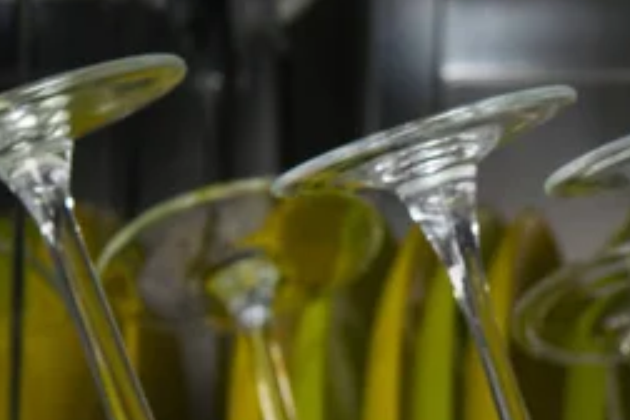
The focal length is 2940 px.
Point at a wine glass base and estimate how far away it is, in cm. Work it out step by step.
Location: (428, 143)
Endpoints: (273, 191), (573, 98)
Size in pixels = √((573 − 273)² + (191 − 98)²) = 314 px
Physical size ≈ 6.2 cm
Distance = focal length × physical size ÷ size in pixels = 2940 × 6.2 ÷ 314 = 58.1 cm
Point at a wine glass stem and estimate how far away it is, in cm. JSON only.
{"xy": [106, 361], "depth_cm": 61.2}
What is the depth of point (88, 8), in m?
0.81
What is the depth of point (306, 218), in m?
0.70
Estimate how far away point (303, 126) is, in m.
0.87
